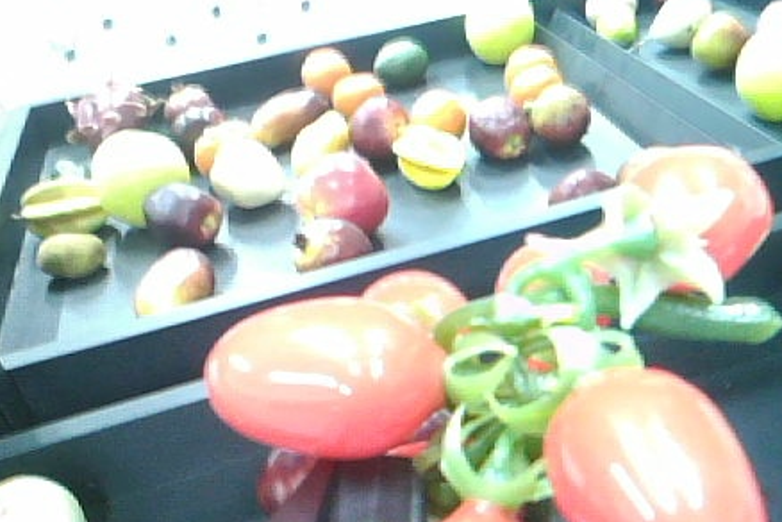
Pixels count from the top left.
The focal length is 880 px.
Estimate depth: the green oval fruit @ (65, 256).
0.988 meters.

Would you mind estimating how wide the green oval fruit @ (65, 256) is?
Just about 0.051 meters.

